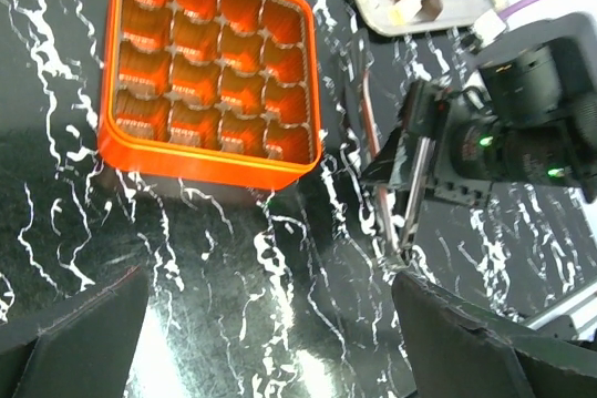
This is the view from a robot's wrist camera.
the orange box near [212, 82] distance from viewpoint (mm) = 390
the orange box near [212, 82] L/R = left
